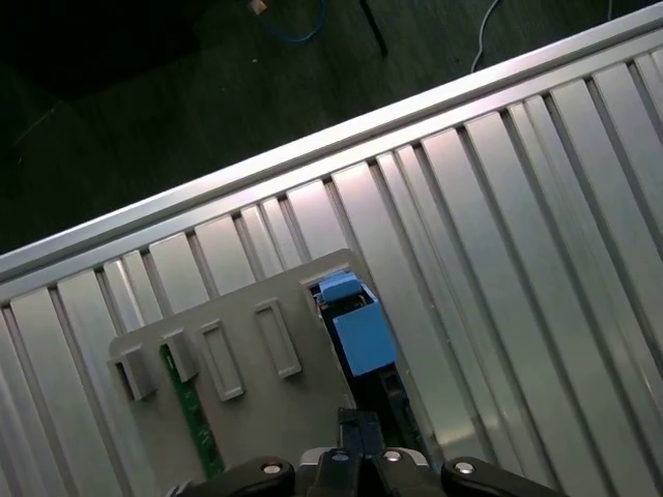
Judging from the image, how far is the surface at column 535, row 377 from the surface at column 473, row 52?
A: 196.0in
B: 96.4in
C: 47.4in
C: 47.4in

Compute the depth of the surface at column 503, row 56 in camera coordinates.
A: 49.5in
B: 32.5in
A: 49.5in

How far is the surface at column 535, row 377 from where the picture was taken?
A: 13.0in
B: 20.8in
A: 13.0in

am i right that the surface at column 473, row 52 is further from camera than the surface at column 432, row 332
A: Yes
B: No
A: Yes

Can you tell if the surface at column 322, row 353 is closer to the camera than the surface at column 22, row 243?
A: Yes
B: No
A: Yes

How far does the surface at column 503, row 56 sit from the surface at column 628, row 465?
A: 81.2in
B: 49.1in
B: 49.1in

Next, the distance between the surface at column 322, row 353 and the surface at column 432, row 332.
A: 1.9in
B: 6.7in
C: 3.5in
C: 3.5in

